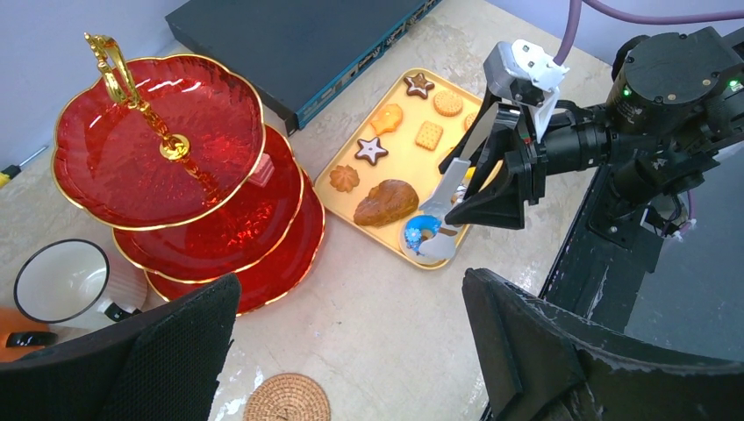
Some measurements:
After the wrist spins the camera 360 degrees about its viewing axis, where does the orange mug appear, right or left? Left
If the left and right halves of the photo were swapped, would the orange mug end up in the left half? No
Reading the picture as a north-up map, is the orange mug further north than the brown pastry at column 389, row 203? No
